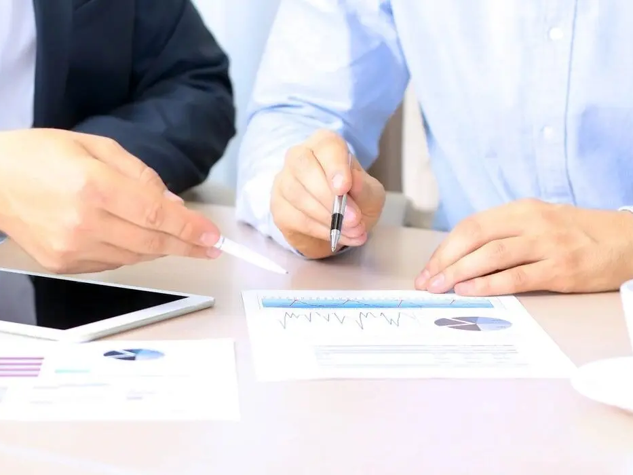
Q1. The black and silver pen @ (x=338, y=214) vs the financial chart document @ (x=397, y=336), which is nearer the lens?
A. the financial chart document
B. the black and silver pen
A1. A

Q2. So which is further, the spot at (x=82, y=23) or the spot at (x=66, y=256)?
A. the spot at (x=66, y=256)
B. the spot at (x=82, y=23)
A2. B

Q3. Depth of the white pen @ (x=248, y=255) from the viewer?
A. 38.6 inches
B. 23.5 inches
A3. A

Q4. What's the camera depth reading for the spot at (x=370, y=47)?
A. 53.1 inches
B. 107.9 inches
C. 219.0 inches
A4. A

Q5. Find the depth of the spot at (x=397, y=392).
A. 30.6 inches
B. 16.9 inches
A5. A

